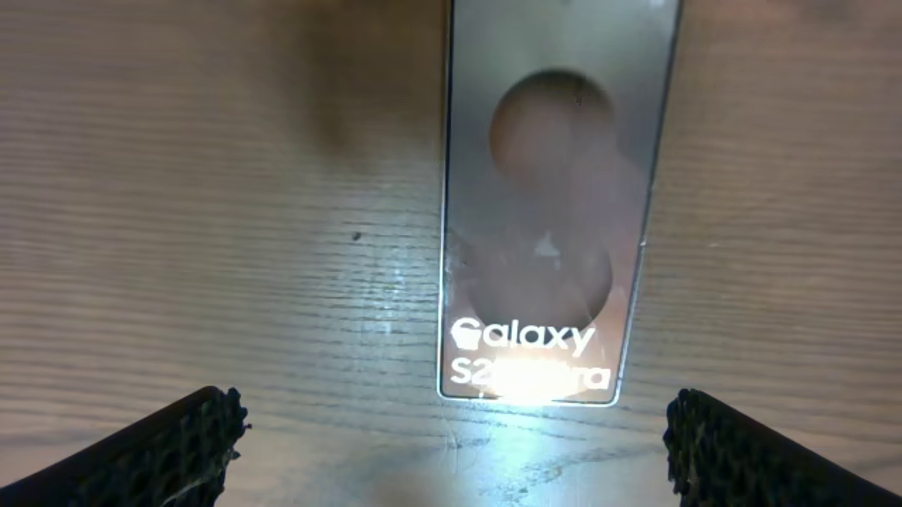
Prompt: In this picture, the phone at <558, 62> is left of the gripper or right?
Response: right

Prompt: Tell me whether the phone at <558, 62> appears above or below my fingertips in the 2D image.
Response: above

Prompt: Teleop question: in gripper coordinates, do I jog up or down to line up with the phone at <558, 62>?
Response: up

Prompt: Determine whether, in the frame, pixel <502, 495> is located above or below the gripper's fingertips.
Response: below

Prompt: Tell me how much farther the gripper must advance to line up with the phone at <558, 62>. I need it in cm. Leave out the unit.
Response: 10.7

